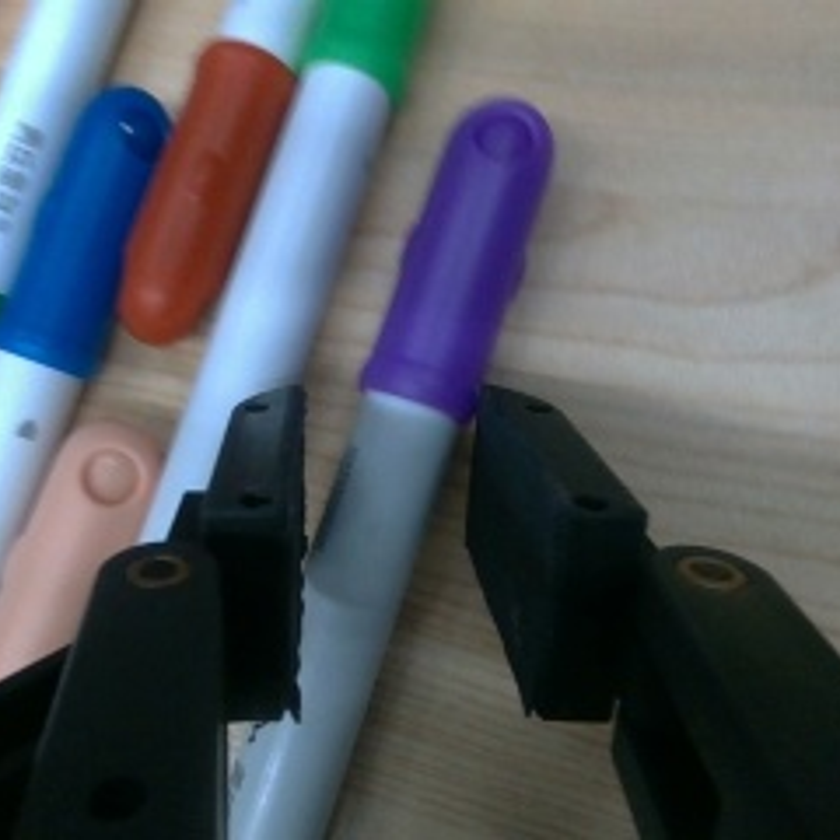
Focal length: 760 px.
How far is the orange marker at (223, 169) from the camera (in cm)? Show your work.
Real span ≈ 1.4 cm
Edges: (169, 148), (257, 182)
Span in the image = √((257 - 169)² + (182 - 148)²) = 94 px
Distance from the camera = focal length · real span / span in the image = 760 · 1.4 / 94 = 11.3 cm
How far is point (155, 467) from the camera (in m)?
0.113
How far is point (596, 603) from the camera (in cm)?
7.2
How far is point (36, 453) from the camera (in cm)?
11.6
